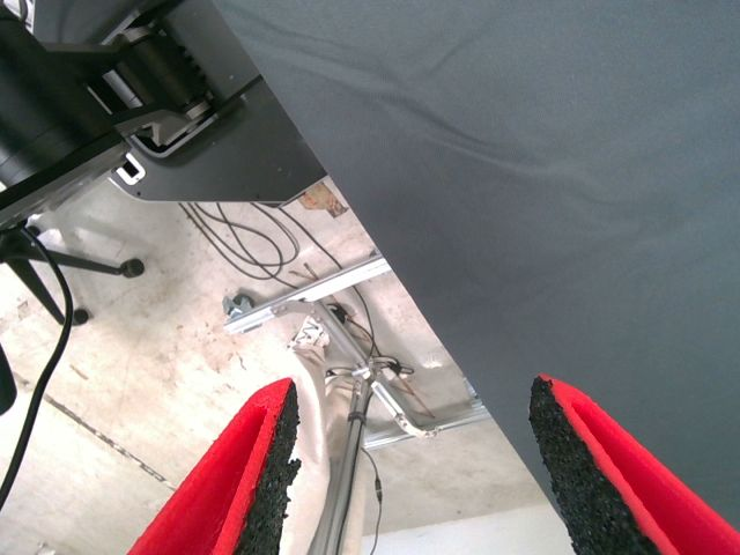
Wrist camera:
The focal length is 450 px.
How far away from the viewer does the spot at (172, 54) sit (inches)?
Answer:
roughly 30.9in
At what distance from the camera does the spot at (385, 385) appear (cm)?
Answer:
roughly 159.3cm
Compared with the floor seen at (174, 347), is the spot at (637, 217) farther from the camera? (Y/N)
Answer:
N
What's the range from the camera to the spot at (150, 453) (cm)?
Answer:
roughly 229.7cm
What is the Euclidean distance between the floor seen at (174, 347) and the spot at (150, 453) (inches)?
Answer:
roughly 35.1in
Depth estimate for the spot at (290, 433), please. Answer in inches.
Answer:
roughly 3.4in
